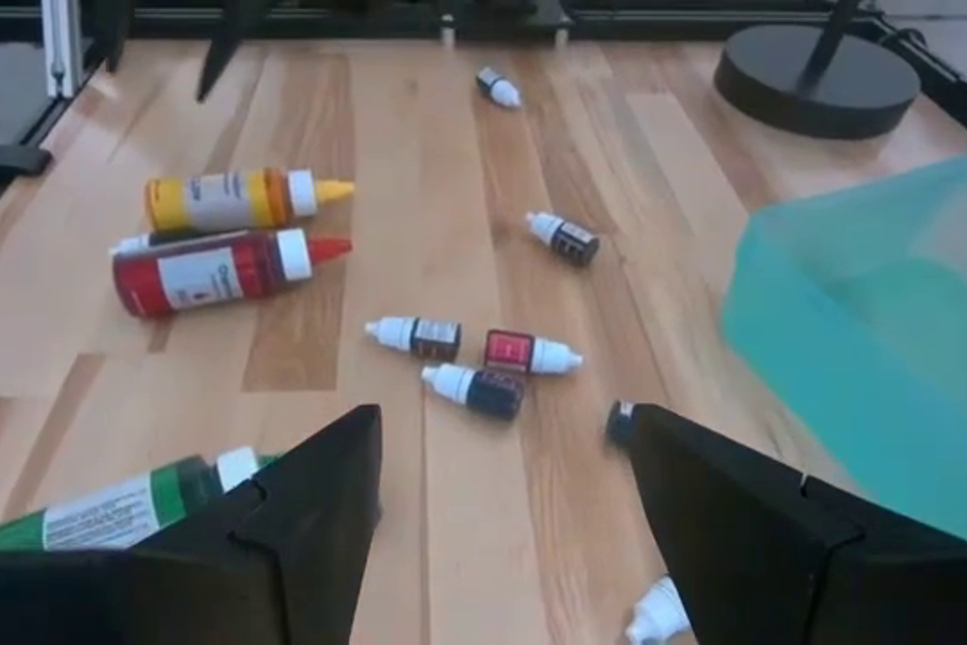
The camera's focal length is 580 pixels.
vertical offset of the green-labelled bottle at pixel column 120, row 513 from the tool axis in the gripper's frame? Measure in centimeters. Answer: Down by 8.0 cm
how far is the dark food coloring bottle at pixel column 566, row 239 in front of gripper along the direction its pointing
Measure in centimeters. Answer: ~24.5 cm
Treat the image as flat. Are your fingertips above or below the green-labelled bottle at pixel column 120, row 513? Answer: Above
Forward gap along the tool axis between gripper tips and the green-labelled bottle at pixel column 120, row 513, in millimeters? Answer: ~75 mm
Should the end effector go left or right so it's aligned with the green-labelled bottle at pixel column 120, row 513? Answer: Left
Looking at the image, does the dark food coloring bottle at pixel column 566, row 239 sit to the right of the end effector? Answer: Yes
